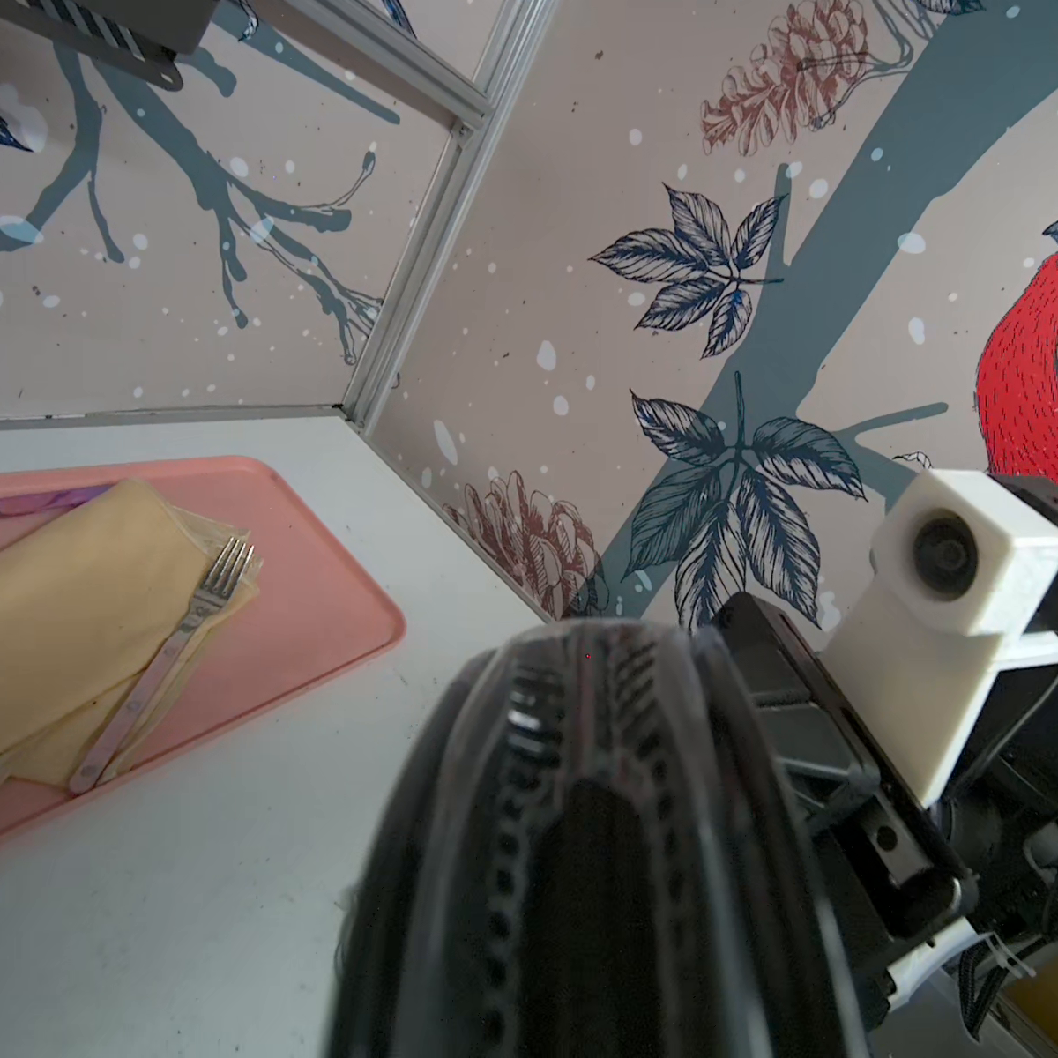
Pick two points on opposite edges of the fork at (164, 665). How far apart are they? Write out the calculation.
Actual span ≈ 21.6 cm
Edges: (80, 793), (245, 544)
Span in the image = √((245 - 80)² + (793 - 544)²) = 299 px
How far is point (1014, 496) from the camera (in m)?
0.15
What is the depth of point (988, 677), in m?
0.15
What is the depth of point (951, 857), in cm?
15.4
